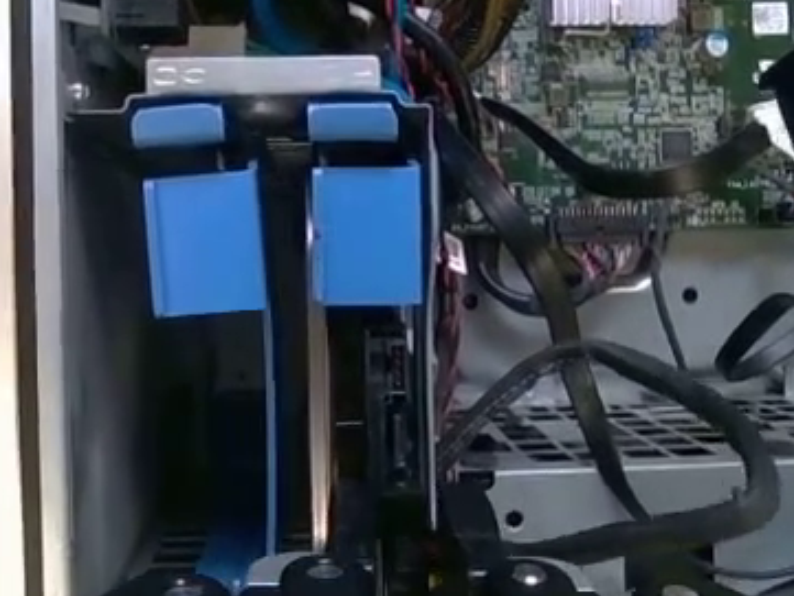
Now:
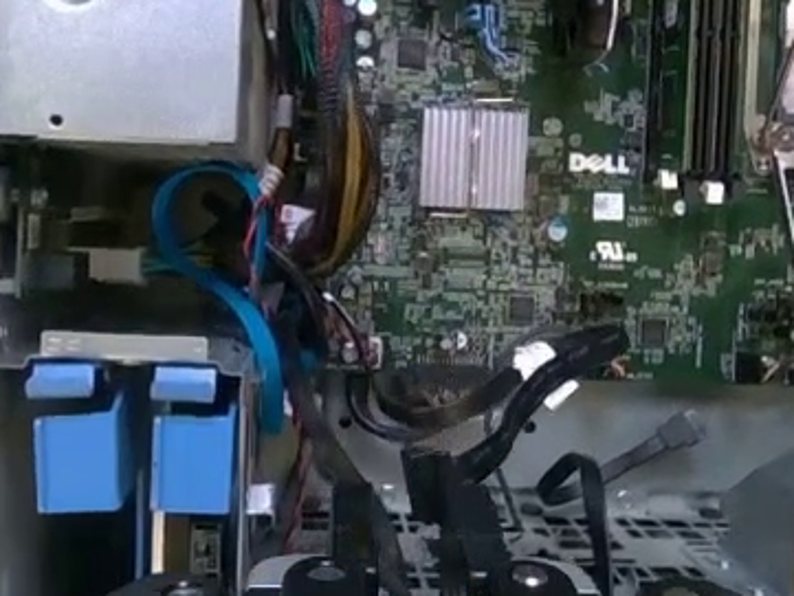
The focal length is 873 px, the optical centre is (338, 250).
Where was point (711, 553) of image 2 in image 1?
out of view
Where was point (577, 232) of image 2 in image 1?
[737, 48]
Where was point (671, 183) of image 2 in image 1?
out of view
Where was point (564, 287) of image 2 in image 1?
[726, 117]
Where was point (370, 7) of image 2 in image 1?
out of view
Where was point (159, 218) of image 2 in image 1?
out of view
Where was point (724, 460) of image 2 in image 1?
out of view
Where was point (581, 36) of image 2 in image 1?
out of view
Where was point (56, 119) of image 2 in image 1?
out of view
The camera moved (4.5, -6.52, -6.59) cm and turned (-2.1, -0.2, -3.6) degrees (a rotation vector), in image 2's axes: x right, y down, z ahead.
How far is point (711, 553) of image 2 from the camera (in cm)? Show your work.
Same point in image 1: out of view, so can't triangulate
Depth by eye ≈ 33.8 cm
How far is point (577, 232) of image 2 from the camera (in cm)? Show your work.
Same point in image 1: (737, 48)
Lens distortion: small
Without the rotation = (737, 48) rotated by (2.1, 0.2, 3.6) degrees = (757, 40)
Shift in y = 40 − 232 = -192 px
Pixels from centre = 40 − 250 = -210 px
Depth = (focal length × move down − pixels from centre × move ahead) / shift = (873 × (-6.52) − (-210) × (-6.59)) / (-192) = (-5691.96 − 1383.9) / (-192) = -7075.86 / (-192) = 36.9 cm
